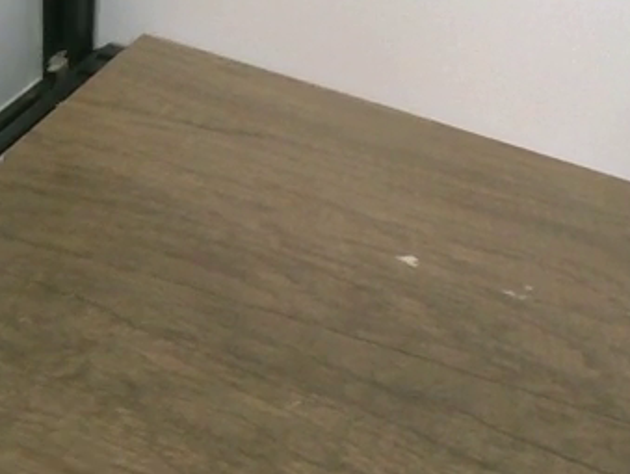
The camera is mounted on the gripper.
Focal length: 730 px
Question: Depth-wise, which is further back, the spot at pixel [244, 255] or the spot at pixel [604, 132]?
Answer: spot at pixel [604, 132]

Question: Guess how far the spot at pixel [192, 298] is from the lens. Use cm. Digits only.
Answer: 31.6

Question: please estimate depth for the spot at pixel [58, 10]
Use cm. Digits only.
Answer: 50.0

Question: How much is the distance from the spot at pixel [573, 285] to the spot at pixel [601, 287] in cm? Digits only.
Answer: 1.7

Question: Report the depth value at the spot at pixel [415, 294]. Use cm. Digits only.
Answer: 35.1

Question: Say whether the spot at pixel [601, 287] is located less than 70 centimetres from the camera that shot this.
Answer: yes

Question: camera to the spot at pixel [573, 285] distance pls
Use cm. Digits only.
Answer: 38.8

